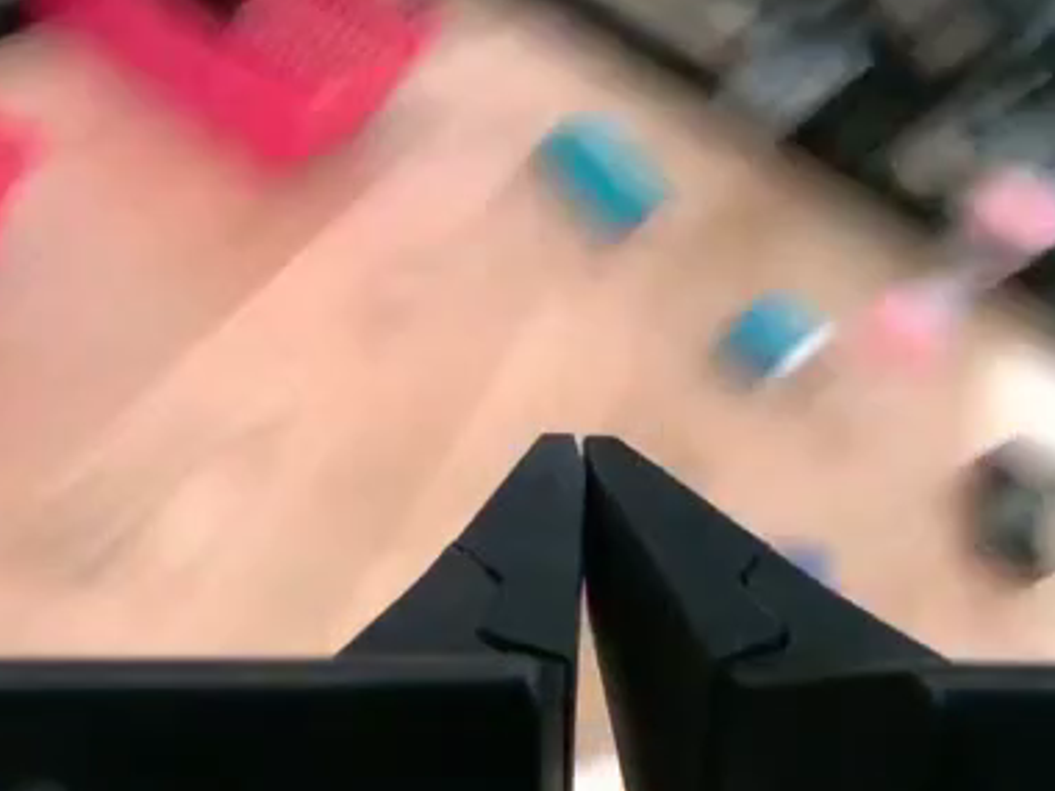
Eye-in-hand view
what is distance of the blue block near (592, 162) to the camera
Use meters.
~0.458 m.

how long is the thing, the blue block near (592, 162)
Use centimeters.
~6.7 cm.

